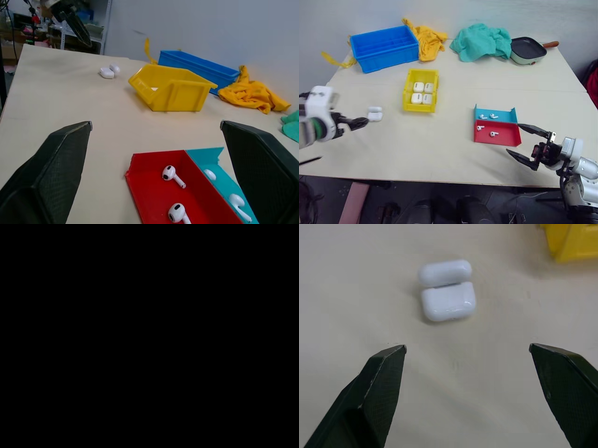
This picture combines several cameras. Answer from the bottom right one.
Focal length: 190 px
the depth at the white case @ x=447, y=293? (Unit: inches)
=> 7.1 in.
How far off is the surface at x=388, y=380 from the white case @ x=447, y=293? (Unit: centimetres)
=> I get 12.5 cm.
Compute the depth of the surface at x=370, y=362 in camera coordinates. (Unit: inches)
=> It's about 2.8 in away.
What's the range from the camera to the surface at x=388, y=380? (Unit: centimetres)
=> Somewhere near 7.4 cm.
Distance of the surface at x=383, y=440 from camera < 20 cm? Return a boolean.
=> True
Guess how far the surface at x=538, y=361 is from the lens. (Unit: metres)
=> Maybe 0.091 m.
